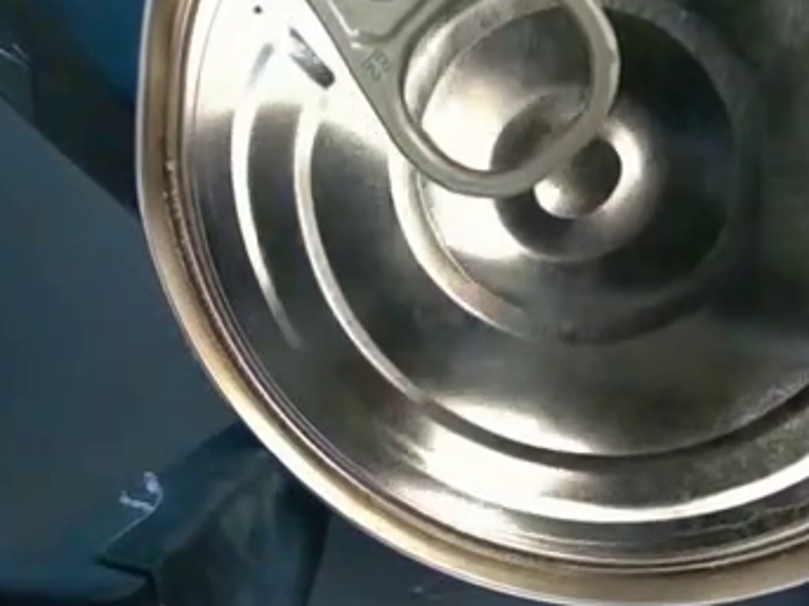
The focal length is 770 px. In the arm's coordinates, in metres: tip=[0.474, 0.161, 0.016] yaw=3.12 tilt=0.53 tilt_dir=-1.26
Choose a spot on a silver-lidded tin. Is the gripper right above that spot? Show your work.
Silver-lidded tin: pixel (640, 383)
Spot straight below the gripper: (571, 419)
Offset right in the picture ≈ 0.011 m
Offset up in the picture ≈ 0.004 m
Picture right, in the arm's axes = (cos(yaw), sin(yaw)) = (cos(3.12), sin(3.12)) = (-1.000, 0.022)
Picture up, in the arm's axes = (-sin(yaw), cos(yaw)) = (-0.022, -1.000)
Move = offset right × picture right + offset up × picture up = 0.011 × (-1.000, 0.022) + 0.004 × (-0.022, -1.000) = (-0.011, -0.004) m
Goal = tip + move = (0.474, 0.161) + (-0.011, -0.004) = (0.463, 0.157) m
Length of the move = √((-0.011)² + (-0.004)²) = 0.012 m
Lined up (within 0.02 m)? 0.012 < 0.02, so yes
